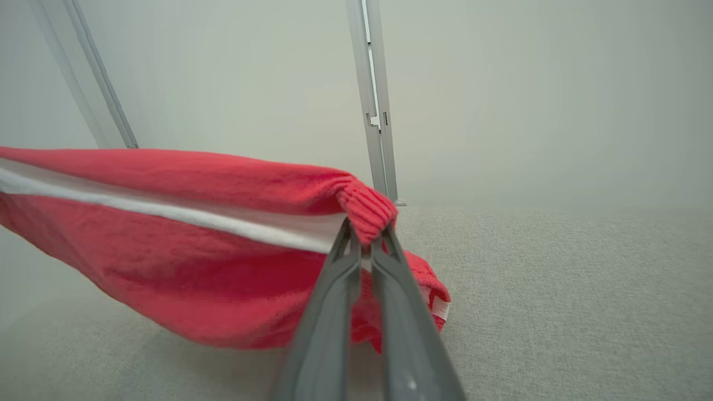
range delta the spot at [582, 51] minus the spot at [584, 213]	147 mm
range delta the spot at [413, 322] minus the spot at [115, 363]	-222 mm
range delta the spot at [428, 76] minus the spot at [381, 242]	582 mm
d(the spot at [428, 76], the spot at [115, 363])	753 mm
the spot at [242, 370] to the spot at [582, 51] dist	797 mm
